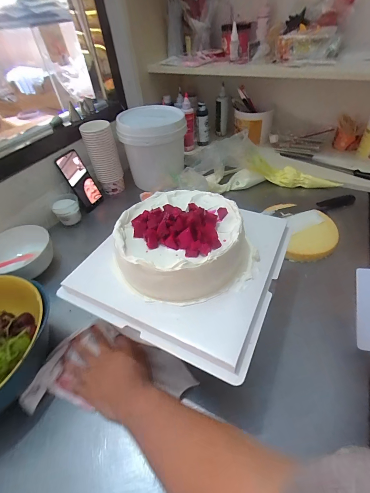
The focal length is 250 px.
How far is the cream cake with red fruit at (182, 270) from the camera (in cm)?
37.0
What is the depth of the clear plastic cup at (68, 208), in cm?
70.4
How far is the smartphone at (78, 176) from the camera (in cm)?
73.0
